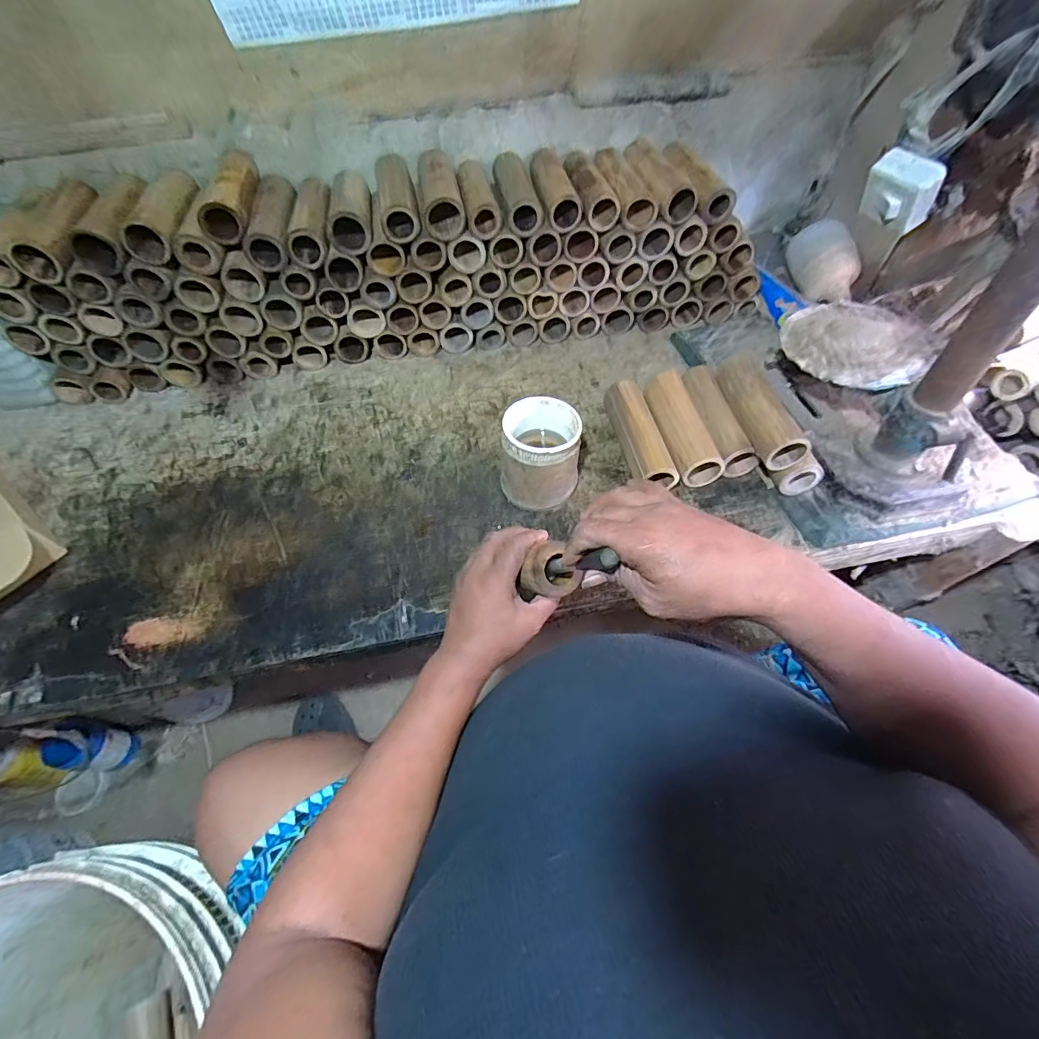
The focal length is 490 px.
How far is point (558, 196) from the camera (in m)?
0.731
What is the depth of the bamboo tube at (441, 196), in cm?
72.7
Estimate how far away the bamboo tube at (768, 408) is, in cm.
65.0
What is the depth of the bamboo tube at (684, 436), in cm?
70.6
